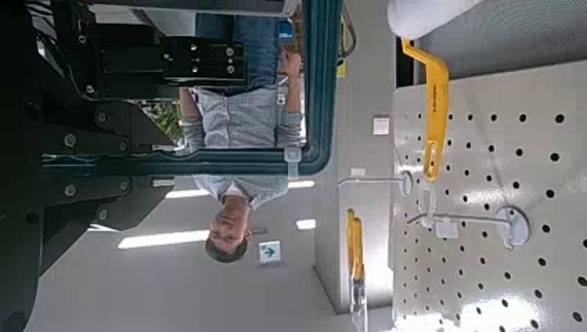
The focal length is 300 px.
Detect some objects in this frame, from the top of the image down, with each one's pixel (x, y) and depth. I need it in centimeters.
1. yellow handled tool: [436, 69], 22.6 cm
2. white pegboard: [519, 139], 25.3 cm
3. metal pegboard hook: [404, 180], 43.4 cm
4. metal pegboard hook: [511, 222], 26.3 cm
5. fluorescent ceiling light: [310, 223], 339.8 cm
6. fluorescent ceiling light: [130, 242], 312.7 cm
7. yellow handled tool: [356, 263], 42.2 cm

